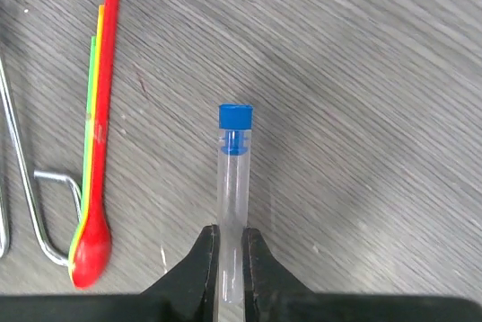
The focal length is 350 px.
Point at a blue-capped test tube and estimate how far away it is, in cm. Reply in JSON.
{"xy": [235, 117], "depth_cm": 13.2}
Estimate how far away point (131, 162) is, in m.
0.17
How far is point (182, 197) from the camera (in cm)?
16.6
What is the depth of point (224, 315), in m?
0.17
